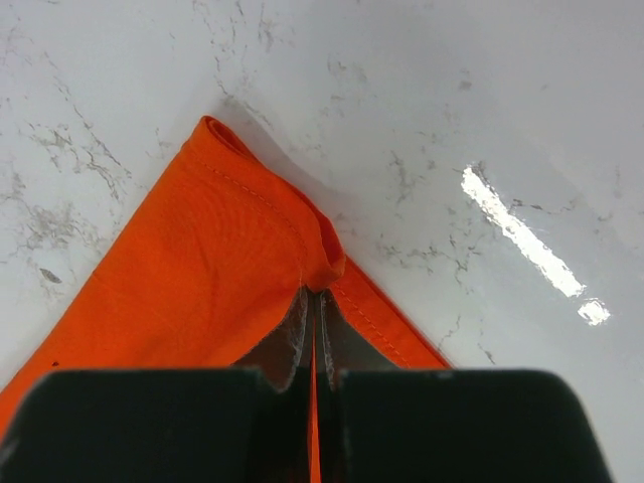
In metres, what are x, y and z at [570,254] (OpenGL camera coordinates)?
(0.093, -0.004, -0.144)

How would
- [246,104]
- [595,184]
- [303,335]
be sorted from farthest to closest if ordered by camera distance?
1. [246,104]
2. [595,184]
3. [303,335]

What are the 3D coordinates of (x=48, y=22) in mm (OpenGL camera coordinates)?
(-118, 96, -169)

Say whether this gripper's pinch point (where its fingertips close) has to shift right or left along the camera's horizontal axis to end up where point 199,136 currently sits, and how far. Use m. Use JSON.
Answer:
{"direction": "left", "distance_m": 0.047}

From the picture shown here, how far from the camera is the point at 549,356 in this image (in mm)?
156

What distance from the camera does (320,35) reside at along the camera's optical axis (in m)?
0.145

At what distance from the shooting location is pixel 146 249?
0.184m

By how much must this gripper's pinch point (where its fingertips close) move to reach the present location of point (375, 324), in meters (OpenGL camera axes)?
(0.025, -0.014, -0.017)

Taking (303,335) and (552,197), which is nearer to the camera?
(303,335)

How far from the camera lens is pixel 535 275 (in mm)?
149

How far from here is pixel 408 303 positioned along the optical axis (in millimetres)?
164

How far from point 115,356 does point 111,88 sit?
0.447ft

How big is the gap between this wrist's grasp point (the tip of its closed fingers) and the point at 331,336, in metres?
0.053

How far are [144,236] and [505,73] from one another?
0.535 ft

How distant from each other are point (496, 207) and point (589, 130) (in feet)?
0.127

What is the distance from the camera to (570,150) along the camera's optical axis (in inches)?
5.33

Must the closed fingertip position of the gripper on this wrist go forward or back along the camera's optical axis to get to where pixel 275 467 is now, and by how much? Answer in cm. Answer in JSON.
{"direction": "back", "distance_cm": 9.8}

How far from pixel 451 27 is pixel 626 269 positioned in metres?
0.107

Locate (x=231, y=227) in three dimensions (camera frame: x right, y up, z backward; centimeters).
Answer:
(-3.8, 0.6, -17.1)

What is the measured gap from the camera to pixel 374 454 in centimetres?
3.0

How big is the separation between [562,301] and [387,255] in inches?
2.71

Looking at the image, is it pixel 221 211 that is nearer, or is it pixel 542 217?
pixel 542 217

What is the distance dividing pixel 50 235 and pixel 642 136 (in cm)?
25.8

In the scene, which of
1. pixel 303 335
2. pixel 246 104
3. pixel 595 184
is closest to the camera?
pixel 303 335

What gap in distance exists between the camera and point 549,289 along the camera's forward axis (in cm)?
14.9

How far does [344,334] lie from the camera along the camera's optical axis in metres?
0.098
